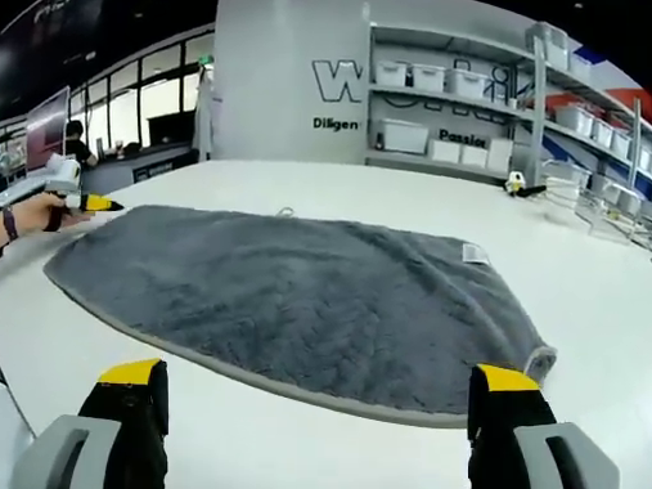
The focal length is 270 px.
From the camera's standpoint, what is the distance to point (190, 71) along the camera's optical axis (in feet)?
9.583

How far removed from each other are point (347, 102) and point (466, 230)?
2412mm

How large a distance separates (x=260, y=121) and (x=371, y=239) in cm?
265.5

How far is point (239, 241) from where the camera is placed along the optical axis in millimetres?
387

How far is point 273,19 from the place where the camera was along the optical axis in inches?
82.26

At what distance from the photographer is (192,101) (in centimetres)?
311.3

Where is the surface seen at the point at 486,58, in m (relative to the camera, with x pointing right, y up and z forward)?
(1.614, 1.810, 1.863)

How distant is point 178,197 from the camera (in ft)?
2.064

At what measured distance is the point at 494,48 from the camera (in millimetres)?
1509

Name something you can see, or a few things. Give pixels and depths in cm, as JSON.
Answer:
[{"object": "white table", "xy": [271, 476], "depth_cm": 11.5}, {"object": "small white tag", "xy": [475, 254], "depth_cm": 37.8}, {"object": "grey towel", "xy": [297, 303], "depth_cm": 26.5}]

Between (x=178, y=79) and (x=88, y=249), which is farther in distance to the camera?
(x=178, y=79)

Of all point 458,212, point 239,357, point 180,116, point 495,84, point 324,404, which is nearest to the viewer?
point 324,404

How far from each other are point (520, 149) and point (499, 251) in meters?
2.252

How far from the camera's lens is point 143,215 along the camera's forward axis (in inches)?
19.20

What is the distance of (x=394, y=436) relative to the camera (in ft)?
0.473

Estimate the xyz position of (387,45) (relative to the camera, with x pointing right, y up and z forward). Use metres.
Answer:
(0.636, 1.943, 2.107)

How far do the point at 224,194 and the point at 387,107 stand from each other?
2304 mm

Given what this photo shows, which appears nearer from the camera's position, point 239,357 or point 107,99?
point 239,357
